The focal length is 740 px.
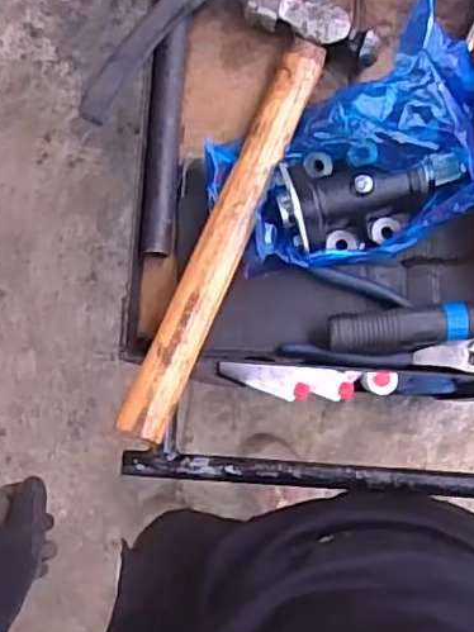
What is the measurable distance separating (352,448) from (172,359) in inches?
36.23

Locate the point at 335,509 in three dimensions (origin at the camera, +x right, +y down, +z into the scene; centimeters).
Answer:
(7.4, 14.5, 54.6)

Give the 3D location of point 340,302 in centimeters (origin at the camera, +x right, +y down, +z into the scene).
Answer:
(8.7, -1.1, 62.1)

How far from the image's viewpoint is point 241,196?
59.7cm

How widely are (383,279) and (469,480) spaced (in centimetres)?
18.2

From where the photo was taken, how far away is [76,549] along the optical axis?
1.413 metres

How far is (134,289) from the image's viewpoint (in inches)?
24.61

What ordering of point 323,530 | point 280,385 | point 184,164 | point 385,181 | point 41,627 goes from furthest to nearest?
point 41,627 → point 280,385 → point 184,164 → point 385,181 → point 323,530

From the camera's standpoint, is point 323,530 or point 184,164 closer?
point 323,530

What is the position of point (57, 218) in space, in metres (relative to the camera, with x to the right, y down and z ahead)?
(-0.347, -0.188, 1.501)

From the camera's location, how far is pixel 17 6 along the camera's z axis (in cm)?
151.1

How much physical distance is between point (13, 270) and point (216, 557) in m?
1.067

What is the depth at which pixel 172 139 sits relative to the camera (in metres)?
0.633

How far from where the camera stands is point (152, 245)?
0.619 meters

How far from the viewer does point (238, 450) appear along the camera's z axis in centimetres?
141.2

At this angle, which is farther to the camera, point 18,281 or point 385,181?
point 18,281

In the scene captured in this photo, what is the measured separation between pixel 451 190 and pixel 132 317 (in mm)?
280

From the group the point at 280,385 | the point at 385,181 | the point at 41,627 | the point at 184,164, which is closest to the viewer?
the point at 385,181

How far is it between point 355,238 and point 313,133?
9.2 cm

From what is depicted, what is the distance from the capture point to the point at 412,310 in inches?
23.47

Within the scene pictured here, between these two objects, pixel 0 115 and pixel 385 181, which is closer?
pixel 385 181

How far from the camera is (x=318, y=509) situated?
55.2 cm

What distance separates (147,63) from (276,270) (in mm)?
199
